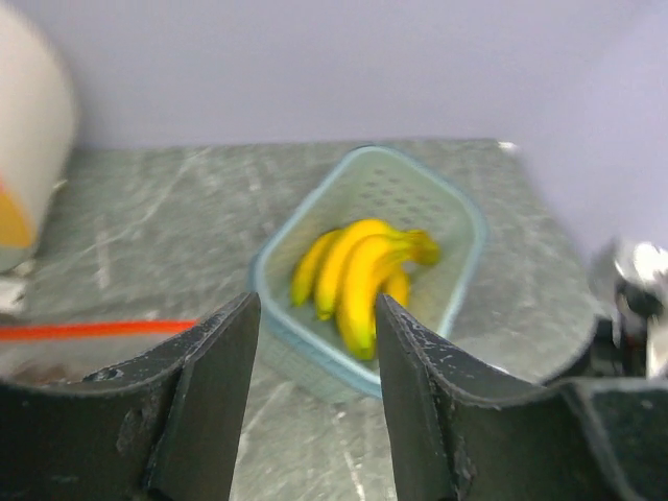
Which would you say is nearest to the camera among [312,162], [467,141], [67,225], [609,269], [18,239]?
[609,269]

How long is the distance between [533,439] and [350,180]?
0.502 m

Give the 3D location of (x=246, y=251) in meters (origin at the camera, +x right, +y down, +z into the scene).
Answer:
(-0.122, -0.003, 0.578)

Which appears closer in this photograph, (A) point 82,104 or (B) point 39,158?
(B) point 39,158

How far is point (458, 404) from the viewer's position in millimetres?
61

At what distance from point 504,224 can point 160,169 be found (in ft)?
2.050

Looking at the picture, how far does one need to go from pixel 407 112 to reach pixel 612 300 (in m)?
0.592

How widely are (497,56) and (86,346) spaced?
758 mm

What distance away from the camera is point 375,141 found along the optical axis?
800mm

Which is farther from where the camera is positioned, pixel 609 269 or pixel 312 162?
pixel 312 162

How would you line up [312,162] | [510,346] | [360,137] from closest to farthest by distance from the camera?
[510,346], [312,162], [360,137]

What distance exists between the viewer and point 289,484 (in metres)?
0.444

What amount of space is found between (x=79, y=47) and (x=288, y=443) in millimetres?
512

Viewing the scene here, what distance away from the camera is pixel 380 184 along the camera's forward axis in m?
0.551

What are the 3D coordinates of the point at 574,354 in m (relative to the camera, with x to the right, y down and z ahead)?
(0.405, 0.170, 0.679)

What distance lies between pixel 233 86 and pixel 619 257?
521 mm

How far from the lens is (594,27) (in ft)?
2.318

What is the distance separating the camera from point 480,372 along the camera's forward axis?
0.082 meters

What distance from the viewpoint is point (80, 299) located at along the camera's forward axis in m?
0.473

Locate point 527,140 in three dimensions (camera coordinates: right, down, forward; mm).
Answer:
(449, -260, 936)

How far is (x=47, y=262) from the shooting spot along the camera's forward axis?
48.2cm

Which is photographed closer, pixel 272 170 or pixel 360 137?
pixel 272 170

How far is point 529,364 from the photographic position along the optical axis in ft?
2.090
